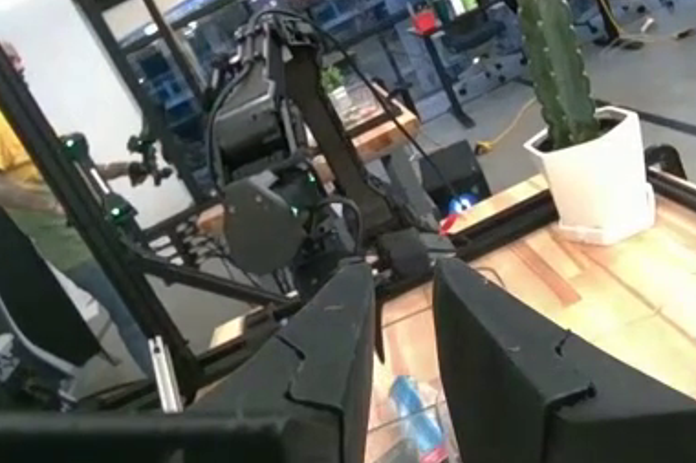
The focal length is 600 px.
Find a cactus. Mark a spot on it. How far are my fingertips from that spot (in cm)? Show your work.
Where the fingertips would meet: pixel (415, 287), depth ≈ 10.9 cm
Cactus: pixel (546, 15), depth ≈ 69.3 cm
Ahead = object depth - fingertip depth = 69.3 - 10.9 = 58.4 cm
Right of the fingertips ≈ 20.9 cm
Down from the fingertips ≈ -21.7 cm
Distance = √(ahead² + right² + down²) = √(58.4² + 20.9² + (-21.7)²) = 65.7 cm
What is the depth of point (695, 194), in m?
0.754
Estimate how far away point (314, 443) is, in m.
0.041
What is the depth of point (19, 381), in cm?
87.5
